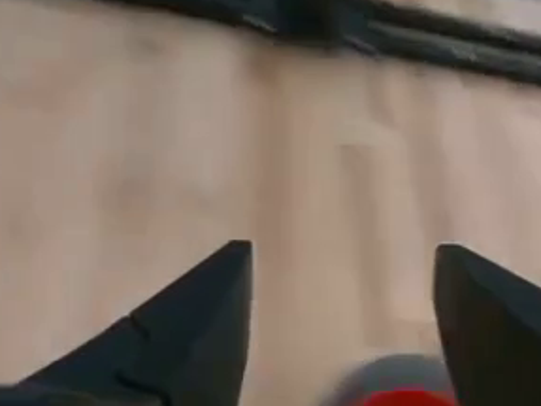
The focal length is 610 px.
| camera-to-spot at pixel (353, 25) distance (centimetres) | 64.3 |
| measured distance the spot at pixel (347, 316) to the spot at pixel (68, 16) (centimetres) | 37.7 |
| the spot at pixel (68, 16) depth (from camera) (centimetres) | 57.7 |
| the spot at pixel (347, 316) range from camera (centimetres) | 46.6 |
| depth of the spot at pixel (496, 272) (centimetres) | 9.1 |
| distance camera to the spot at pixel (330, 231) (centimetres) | 50.6 |
